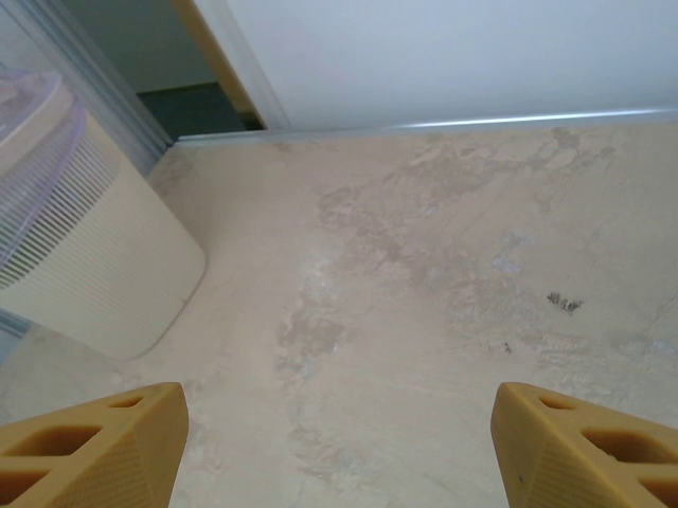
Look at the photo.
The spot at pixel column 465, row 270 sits 18.7 inches from the camera.
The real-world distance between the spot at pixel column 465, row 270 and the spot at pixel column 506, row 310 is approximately 2.6 inches.
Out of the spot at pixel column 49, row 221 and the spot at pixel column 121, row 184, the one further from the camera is the spot at pixel column 121, row 184.
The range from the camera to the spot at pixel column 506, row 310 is 16.9 inches.
